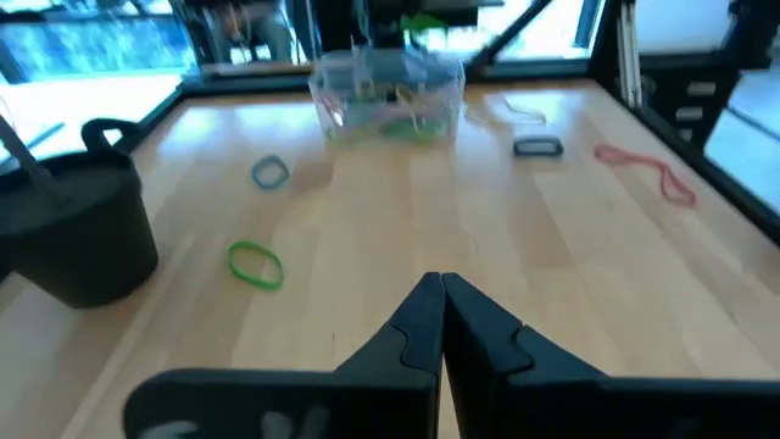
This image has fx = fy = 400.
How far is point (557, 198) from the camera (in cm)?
42.3
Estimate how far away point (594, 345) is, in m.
0.285
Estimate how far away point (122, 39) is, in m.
3.163
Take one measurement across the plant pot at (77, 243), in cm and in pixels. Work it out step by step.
Real size ≈ 13.6 cm
Opposite edges: (56, 158), (91, 306)
Size in the image = √((91 − 56)² + (306 − 158)²) = 152 px
